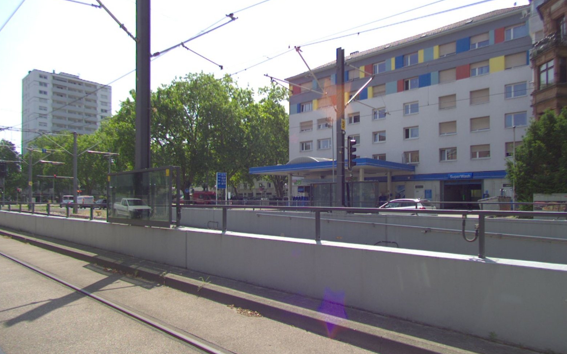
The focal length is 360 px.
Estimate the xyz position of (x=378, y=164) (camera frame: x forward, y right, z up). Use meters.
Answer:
(34.87, 9.18, 1.21)

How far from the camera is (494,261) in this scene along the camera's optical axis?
33.2 ft

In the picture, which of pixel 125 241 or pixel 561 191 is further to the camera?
pixel 561 191

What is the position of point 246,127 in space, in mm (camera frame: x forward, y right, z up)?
(60315, -6128, 7993)

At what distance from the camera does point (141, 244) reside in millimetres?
7654

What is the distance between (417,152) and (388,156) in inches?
134

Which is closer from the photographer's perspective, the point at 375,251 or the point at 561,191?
the point at 375,251

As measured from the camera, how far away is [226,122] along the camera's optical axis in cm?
5988

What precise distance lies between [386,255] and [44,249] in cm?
1054

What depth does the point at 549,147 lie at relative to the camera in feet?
68.9

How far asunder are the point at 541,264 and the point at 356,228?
5.67 m

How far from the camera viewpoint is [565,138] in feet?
65.8

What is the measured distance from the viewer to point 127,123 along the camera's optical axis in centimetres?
5713

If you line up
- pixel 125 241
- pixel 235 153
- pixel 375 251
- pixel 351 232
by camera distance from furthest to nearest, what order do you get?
pixel 235 153
pixel 351 232
pixel 375 251
pixel 125 241

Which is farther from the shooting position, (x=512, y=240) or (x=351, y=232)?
(x=351, y=232)

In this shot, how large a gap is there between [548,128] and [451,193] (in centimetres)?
2296

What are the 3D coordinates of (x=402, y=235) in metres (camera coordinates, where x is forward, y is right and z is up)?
(12.03, 4.02, -1.93)

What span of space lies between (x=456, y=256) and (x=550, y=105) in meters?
21.2

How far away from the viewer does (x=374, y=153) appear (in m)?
45.0

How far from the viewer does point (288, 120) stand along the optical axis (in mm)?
64298

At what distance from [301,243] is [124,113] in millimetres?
52249

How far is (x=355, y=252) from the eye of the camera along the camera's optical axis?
499 inches

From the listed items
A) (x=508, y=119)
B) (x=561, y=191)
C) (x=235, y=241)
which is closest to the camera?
(x=235, y=241)
